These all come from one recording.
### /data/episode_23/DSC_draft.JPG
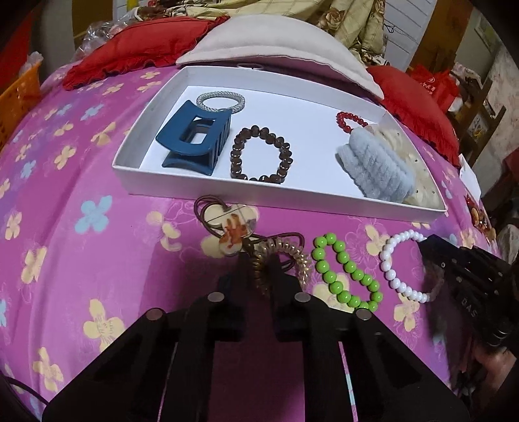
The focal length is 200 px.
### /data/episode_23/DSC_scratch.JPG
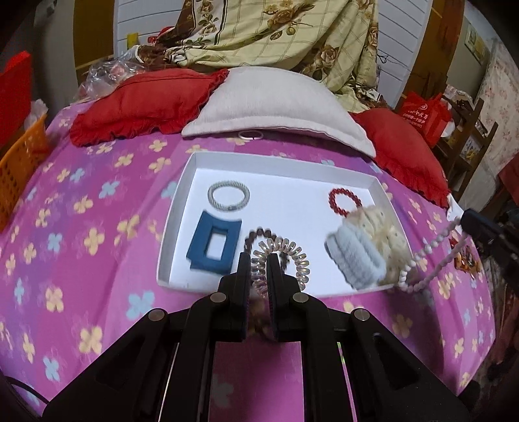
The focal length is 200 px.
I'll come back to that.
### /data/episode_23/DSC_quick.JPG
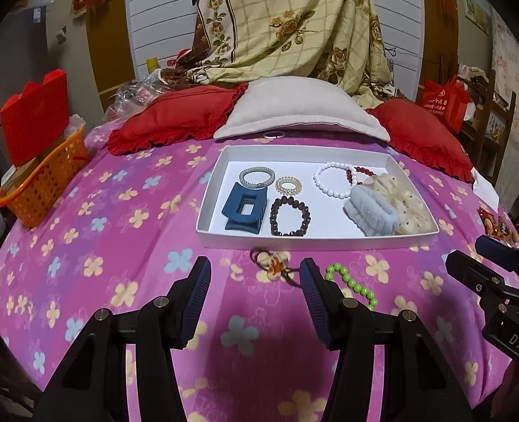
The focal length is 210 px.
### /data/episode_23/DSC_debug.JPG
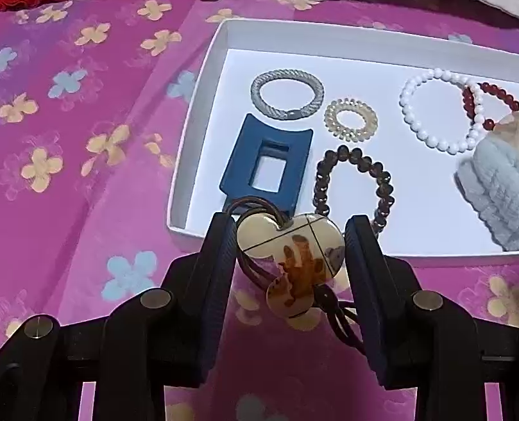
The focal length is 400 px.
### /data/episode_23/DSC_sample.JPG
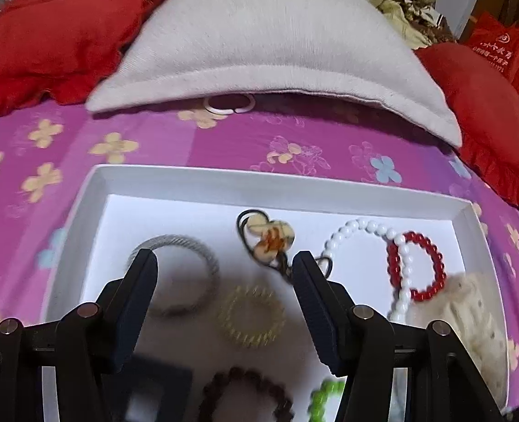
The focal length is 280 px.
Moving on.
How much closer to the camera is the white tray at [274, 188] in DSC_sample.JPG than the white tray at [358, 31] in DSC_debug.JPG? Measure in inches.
4.5
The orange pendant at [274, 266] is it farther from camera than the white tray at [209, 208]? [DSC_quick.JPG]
No.
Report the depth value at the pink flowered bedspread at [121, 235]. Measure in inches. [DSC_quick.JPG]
10.6
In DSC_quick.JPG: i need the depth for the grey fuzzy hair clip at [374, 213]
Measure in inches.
9.1
